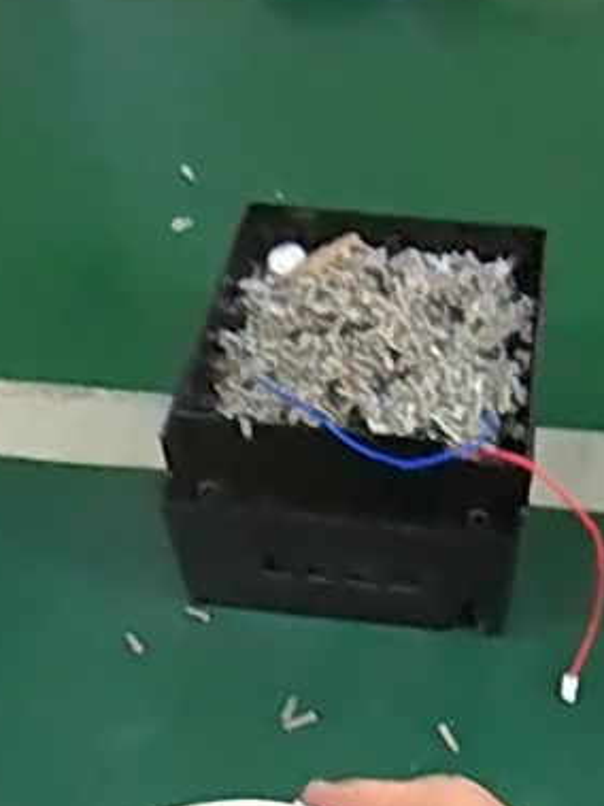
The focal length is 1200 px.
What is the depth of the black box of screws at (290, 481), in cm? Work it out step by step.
Edges: (353, 211), (353, 620)
Actual size ≈ 15.1 cm
Size in the image = 620 − 211 = 409 px
Distance from the camera = focal length × actual size / size in the image = 1200 × 15.1 / 409 = 44.3 cm
